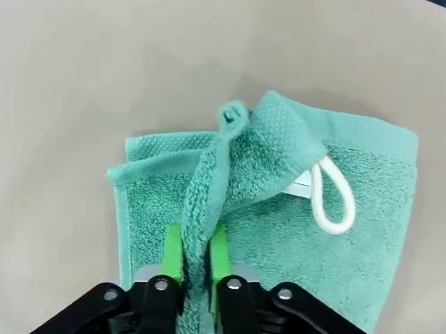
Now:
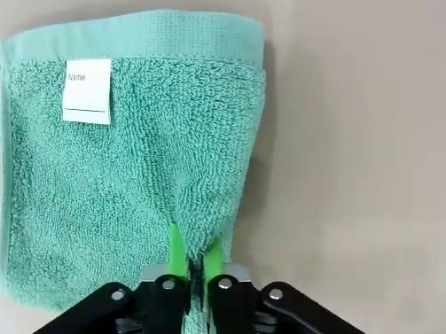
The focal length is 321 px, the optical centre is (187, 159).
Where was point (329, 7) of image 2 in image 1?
[442, 134]
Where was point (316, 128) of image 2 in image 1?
[420, 212]
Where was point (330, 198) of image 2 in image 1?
[416, 260]
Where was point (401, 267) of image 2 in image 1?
[441, 305]
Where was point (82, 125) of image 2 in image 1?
[283, 197]
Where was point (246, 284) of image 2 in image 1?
on the gripper
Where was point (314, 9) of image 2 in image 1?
[435, 134]
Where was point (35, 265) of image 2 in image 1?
hidden
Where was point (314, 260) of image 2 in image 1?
[395, 305]
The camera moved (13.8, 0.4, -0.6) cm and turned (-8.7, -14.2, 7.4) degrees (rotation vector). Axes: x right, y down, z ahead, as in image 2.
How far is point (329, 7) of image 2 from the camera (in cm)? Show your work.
Match in image 1: (442, 134)
Lens distortion: too large to triangulate
Estimated depth ≈ 11.8 cm
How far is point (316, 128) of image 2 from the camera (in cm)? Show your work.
Match in image 1: (420, 212)
Lens distortion: too large to triangulate
Estimated depth ≈ 13.7 cm
